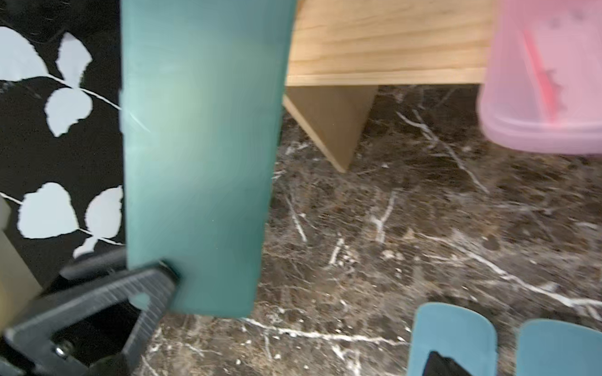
The distance from the camera to the spot at pixel <459, 372> is eighty-five millimetres.
Between the spot at pixel <542, 285> and the spot at pixel <187, 329>, the lens is nearest to the spot at pixel <542, 285>.
Between the spot at pixel <578, 254> and the spot at pixel <11, 137>, the more distant from the lens is the spot at pixel <11, 137>.
The distance between the lens and the spot at pixel <493, 234> is three hundred sixty-eight millimetres.
The camera's distance to the spot at pixel <451, 297> comes out to three hundred sixty-one millimetres.
The actual distance between the spot at pixel <11, 137> and the spot at pixel <459, 372> is close to six hundred fifty-five millimetres.
